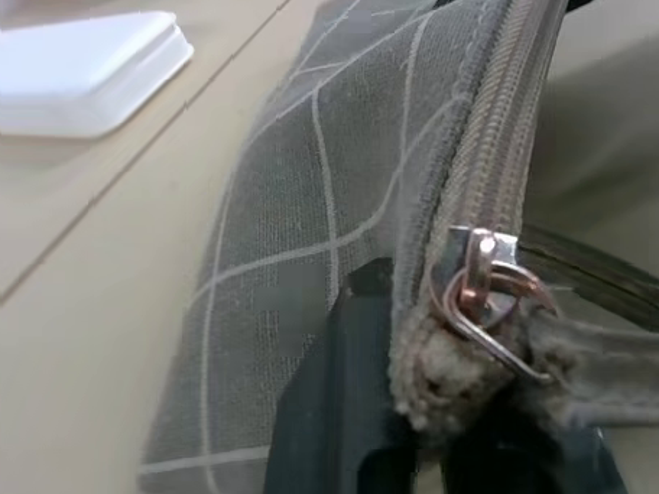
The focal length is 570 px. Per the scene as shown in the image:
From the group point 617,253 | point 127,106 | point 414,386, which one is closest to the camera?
point 414,386

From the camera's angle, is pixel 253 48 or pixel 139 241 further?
pixel 253 48

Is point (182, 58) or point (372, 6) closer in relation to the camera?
point (372, 6)

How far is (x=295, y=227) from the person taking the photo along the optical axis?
0.427ft

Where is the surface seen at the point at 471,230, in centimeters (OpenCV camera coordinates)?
(1.6, -0.2, 6.6)

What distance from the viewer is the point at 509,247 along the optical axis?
0.216 ft

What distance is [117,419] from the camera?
0.161 m

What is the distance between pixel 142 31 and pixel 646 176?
261mm

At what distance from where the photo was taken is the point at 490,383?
6.0 cm

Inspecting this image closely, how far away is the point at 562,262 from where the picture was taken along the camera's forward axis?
0.133m

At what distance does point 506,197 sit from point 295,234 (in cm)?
6.7

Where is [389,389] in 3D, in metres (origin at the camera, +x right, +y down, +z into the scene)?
(0.006, 0.015, 0.061)

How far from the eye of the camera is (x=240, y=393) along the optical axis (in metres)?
0.123

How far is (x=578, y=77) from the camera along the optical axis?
0.626 ft

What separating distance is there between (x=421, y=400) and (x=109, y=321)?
160mm

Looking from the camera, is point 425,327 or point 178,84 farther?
point 178,84

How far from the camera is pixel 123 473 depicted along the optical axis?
147 mm

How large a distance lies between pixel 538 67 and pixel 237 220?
3.46 inches

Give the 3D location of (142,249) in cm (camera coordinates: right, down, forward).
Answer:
(-7.0, 0.1, 21.8)

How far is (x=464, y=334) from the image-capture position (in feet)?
0.197

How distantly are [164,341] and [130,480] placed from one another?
0.142ft

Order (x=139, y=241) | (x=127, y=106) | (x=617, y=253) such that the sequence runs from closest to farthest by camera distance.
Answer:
(x=617, y=253) < (x=139, y=241) < (x=127, y=106)

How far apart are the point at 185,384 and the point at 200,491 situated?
24mm
